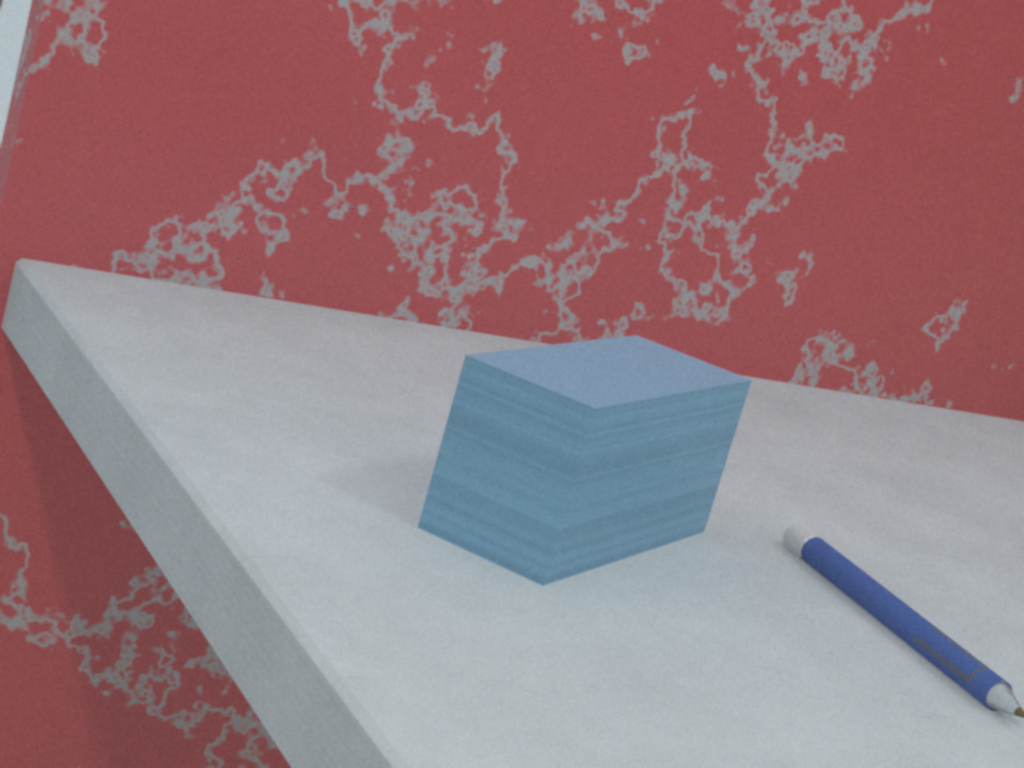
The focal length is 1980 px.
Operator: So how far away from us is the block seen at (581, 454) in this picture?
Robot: 54.3 cm
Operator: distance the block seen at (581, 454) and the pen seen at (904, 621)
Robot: 12.0 cm
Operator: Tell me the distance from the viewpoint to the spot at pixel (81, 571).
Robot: 80.6 cm
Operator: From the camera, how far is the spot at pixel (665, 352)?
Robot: 64.1 cm
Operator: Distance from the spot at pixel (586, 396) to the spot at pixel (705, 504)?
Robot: 10.5 cm
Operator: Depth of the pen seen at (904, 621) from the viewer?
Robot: 59.0 cm
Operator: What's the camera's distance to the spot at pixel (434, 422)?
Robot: 68.8 cm
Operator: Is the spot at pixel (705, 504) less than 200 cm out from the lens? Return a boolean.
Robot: true
